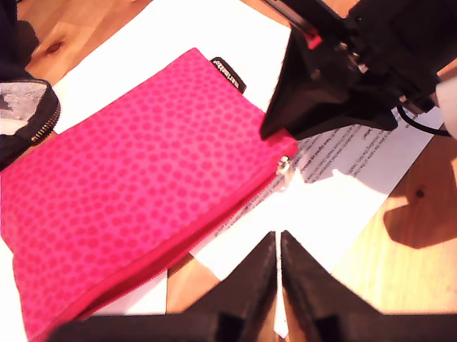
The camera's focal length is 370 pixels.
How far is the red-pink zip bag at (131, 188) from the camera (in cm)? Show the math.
Physical size ≈ 19.2 cm
Edge pixels: (13, 264), (257, 109)
Size in the image = √((257 - 13)² + (264 - 109)²) = 289 px
Depth = focal length × physical size / size in the image = 370 × 19.2 / 289 = 24.6 cm
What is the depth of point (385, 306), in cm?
23.2
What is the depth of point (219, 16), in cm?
36.8
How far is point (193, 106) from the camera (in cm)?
27.4
